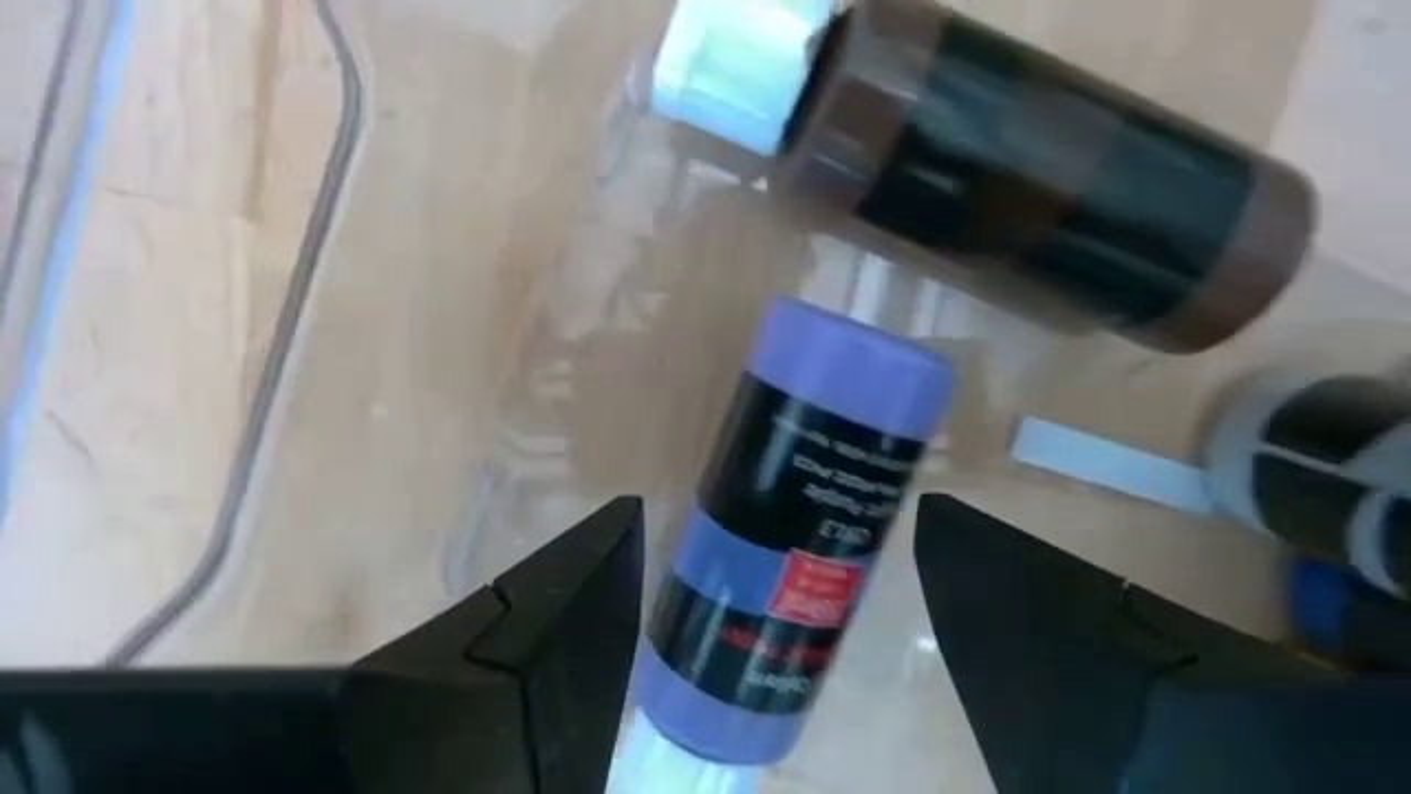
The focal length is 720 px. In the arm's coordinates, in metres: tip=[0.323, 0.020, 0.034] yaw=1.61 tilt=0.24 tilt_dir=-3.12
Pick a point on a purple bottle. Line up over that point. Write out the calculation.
Purple bottle: pixel (805, 550)
Going straight down, the gripper lands at: (777, 523)
Gap right in the picture ≈ 0.003 m
Gap up in the picture ≈ -0.002 m
Picture right, in the arm's axes = (cos(yaw), sin(yaw)) = (cos(1.61), sin(1.61)) = (-0.039, 0.999)
Picture up, in the arm's axes = (-sin(yaw), cos(yaw)) = (-0.999, -0.039)
Move = gap right × picture right + gap up × picture up = 0.003 × (-0.039, 0.999) + (-0.002) × (-0.999, -0.039) = (0.002, 0.003) m
New position = tip + move = (0.323, 0.020) + (0.002, 0.003) = (0.325, 0.023) m
Length of the move = √(0.002² + 0.003²) = 0.004 m
Lined up to begin with (within 0.02 m)? 0.004 < 0.02, so yes
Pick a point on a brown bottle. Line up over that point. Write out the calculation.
Brown bottle: pixel (1059, 179)
Going straight down, the gripper lands at: (777, 523)
Gap right in the picture ≈ 0.037 m
Gap up in the picture ≈ 0.050 m
Picture right, in the arm's axes = (cos(yaw), sin(yaw)) = (cos(1.61), sin(1.61)) = (-0.039, 0.999)
Picture up, in the arm's axes = (-sin(yaw), cos(yaw)) = (-0.999, -0.039)
Move = gap right × picture right + gap up × picture up = 0.037 × (-0.039, 0.999) + 0.050 × (-0.999, -0.039) = (-0.051, 0.035) m
New position = tip + move = (0.323, 0.020) + (-0.051, 0.035) = (0.272, 0.055) m
Length of the move = √((-0.051)² + 0.035²) = 0.062 m
Lined up to begin with (within 0.02 m)? 0.062 ≥ 0.02, so no
